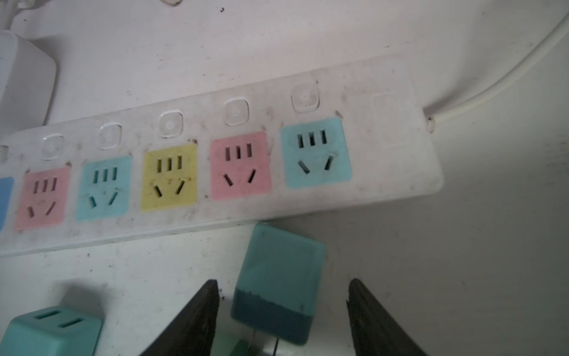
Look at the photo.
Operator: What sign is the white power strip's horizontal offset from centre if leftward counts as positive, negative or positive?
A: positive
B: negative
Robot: B
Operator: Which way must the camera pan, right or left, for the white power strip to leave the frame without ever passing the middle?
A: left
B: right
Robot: A
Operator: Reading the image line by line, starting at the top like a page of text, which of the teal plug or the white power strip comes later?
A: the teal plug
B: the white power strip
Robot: A
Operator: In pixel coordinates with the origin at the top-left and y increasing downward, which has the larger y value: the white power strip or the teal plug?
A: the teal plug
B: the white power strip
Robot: A
